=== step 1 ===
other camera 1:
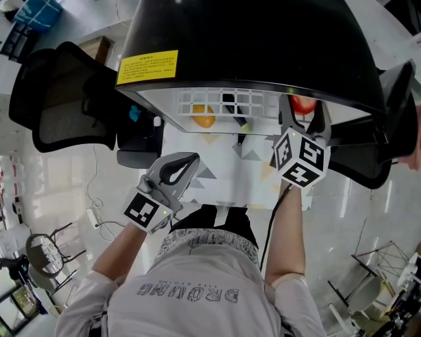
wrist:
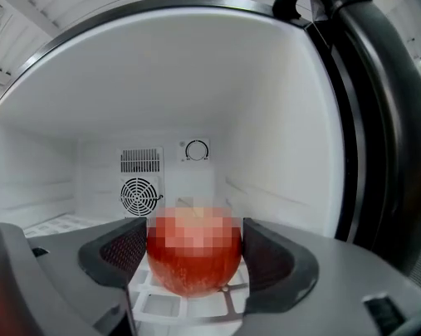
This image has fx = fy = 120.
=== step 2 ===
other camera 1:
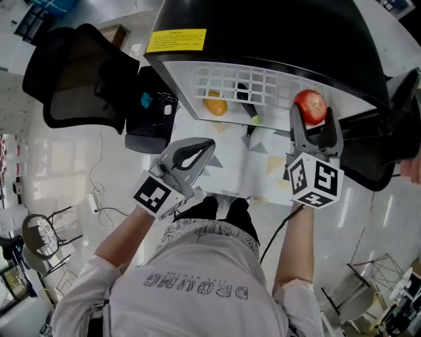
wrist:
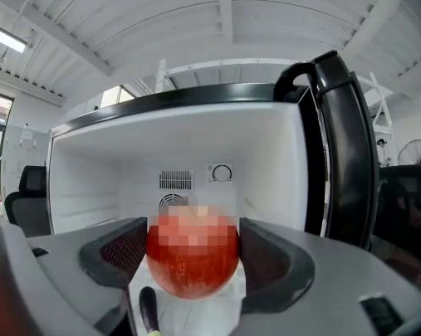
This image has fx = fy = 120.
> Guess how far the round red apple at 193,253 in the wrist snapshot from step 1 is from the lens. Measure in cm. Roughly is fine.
Roughly 8 cm from the viewpoint.
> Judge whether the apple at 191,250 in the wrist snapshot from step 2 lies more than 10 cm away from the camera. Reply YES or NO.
NO
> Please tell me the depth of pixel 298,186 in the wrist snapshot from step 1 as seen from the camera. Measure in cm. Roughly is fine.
Approximately 7 cm.
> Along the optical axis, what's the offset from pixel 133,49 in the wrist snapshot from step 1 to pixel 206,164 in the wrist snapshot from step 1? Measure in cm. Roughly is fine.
Pixel 206,164 in the wrist snapshot from step 1 is farther by 19 cm.
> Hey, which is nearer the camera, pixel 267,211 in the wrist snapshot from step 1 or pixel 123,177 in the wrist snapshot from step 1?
pixel 267,211 in the wrist snapshot from step 1
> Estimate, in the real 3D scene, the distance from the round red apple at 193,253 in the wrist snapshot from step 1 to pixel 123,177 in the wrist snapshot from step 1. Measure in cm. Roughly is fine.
roughly 23 cm
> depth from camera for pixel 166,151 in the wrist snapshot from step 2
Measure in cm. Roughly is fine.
Estimated at 26 cm.
